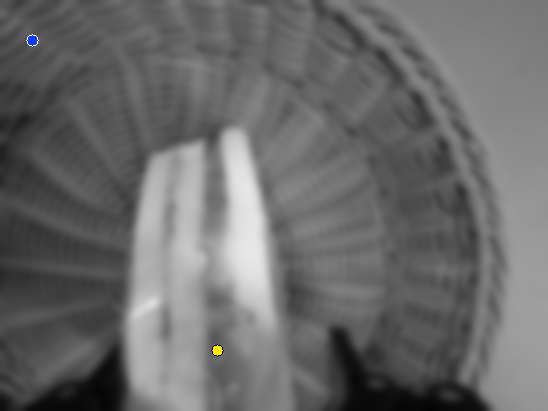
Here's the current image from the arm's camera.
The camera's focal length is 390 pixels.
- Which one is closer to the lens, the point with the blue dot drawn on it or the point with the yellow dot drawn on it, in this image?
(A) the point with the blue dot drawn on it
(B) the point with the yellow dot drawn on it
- B
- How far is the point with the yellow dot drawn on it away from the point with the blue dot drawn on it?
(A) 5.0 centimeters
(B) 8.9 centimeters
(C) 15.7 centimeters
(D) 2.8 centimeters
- C
